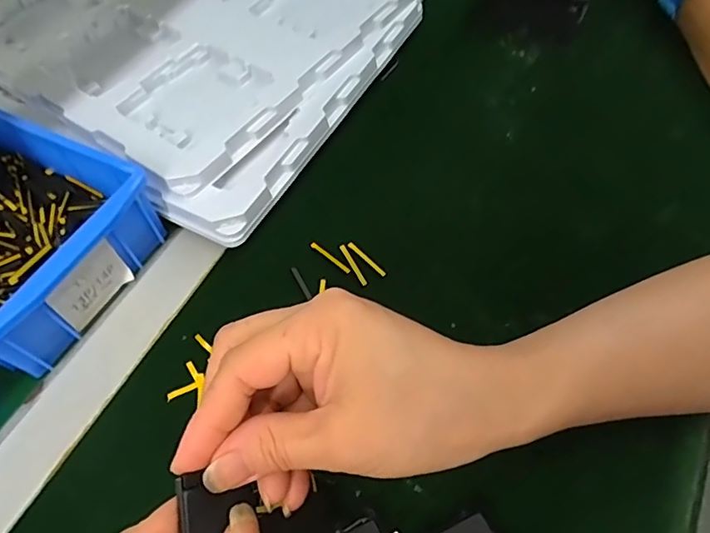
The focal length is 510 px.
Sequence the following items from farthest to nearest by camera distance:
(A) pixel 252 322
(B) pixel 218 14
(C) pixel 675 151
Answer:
(B) pixel 218 14
(C) pixel 675 151
(A) pixel 252 322

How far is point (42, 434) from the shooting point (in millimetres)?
292

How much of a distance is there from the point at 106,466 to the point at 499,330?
0.768 feet

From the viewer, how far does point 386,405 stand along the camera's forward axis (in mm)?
171

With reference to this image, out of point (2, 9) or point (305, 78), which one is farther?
point (2, 9)

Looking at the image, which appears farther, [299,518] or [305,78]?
[305,78]

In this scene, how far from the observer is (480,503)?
0.247m

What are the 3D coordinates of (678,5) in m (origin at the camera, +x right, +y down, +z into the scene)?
(0.283, -0.228, 0.446)

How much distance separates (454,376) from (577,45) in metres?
0.394

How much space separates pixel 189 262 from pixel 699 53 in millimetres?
451

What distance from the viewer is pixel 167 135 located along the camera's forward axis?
358 millimetres

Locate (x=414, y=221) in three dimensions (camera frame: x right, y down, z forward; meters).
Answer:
(0.041, -0.031, 0.352)

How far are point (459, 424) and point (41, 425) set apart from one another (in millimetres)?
251

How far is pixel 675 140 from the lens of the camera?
37.1 cm

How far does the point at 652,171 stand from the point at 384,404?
0.293 metres

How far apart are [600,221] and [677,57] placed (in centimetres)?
21.8

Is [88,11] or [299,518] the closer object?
[299,518]

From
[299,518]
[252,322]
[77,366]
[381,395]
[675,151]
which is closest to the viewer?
[381,395]

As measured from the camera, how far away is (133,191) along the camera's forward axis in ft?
1.007

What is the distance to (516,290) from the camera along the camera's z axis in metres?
0.319

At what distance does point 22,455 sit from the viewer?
11.28 inches

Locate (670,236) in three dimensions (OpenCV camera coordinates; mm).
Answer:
(203, -19, 328)

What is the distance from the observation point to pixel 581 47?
44.9 cm
